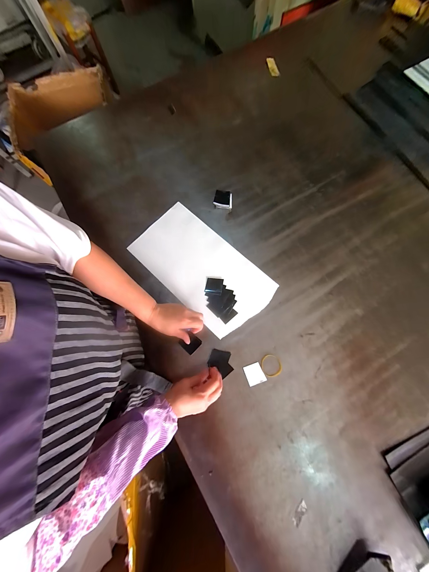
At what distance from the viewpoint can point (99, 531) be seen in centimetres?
76.3

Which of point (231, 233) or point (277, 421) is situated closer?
point (277, 421)

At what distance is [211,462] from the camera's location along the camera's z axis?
43.0 centimetres

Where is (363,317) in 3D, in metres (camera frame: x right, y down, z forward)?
(0.382, 0.080, 0.497)

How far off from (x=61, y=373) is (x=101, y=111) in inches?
35.71

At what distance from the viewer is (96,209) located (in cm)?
56.5

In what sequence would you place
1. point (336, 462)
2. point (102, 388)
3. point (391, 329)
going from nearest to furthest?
point (102, 388) < point (336, 462) < point (391, 329)

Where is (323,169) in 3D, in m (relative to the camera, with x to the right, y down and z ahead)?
(0.343, -0.367, 0.612)

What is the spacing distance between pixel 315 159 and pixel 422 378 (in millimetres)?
669

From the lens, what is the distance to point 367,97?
67.9 cm

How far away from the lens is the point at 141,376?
0.42 metres

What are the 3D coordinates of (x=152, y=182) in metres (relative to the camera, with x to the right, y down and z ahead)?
(-0.189, -0.317, 0.593)

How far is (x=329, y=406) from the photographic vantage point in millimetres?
449

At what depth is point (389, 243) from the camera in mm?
545

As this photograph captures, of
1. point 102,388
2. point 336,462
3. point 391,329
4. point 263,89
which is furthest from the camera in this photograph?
point 263,89

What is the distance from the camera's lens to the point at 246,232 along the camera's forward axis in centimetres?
56.4

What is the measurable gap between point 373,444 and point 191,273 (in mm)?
579

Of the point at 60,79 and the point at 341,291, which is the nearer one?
the point at 341,291

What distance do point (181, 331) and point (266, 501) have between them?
39.9cm

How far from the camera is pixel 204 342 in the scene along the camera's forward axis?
48.5 cm

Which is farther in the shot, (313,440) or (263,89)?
(263,89)

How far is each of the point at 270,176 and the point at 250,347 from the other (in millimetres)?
518

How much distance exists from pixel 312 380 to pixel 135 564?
0.84 m
